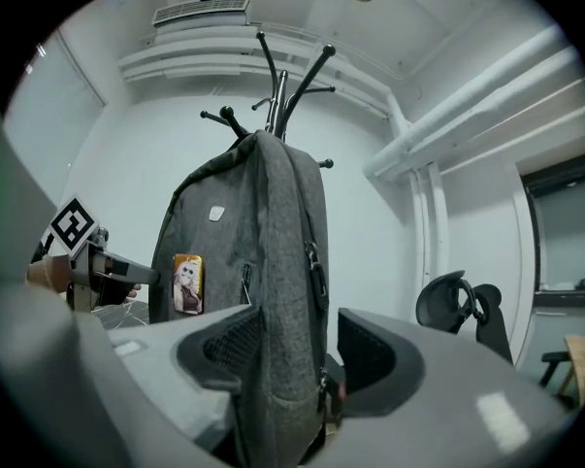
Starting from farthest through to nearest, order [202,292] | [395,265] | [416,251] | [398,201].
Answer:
[398,201]
[395,265]
[416,251]
[202,292]

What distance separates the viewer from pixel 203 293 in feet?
0.496

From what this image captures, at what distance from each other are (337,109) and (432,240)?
160.9 centimetres

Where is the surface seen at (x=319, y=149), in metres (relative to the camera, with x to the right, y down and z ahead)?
(0.231, -0.736, 1.147)

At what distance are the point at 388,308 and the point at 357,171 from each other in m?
1.285

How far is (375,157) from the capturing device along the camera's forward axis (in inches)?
42.70

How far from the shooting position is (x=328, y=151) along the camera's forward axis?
1167mm

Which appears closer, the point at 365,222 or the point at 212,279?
the point at 212,279

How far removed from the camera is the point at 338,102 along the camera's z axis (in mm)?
1299

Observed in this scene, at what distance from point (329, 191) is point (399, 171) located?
70.2 cm

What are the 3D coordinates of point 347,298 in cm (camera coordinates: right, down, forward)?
(41.5, 48.9, 100.8)

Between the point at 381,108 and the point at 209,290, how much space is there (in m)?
1.932

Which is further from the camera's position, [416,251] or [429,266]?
[416,251]

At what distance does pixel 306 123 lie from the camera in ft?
3.811

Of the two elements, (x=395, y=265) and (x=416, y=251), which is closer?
(x=416, y=251)

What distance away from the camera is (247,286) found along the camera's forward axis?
0.465 feet

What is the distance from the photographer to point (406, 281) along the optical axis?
1131 millimetres

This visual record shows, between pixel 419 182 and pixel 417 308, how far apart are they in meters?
1.142

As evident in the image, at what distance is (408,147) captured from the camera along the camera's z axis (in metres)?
0.797

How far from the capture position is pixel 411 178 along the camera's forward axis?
101.3cm

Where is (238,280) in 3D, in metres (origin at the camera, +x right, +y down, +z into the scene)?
(-0.060, 0.051, 0.152)

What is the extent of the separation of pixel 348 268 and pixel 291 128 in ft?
4.147

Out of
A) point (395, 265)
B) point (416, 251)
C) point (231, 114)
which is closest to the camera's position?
point (231, 114)
